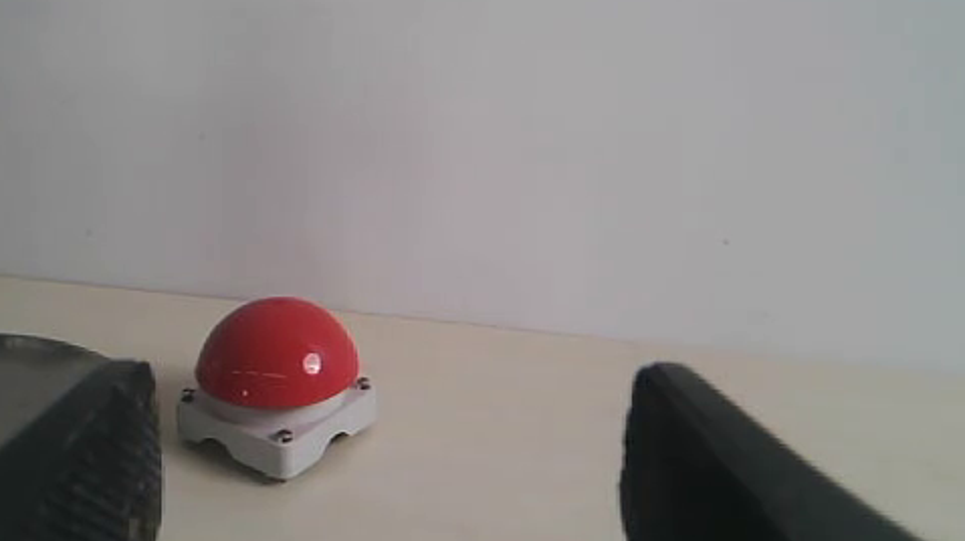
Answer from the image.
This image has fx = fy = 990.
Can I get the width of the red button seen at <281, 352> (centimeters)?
8.5 cm
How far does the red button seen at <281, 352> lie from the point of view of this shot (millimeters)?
527 mm
